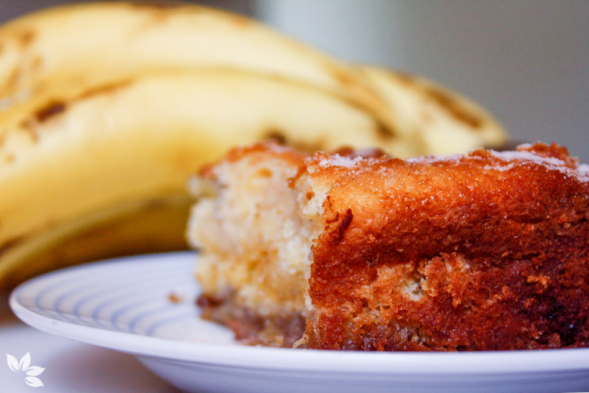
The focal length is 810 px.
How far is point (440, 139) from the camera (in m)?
0.271
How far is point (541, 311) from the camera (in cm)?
16.0
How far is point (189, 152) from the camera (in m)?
0.224
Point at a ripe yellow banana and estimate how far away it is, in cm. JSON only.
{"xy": [433, 114], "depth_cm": 27.9}
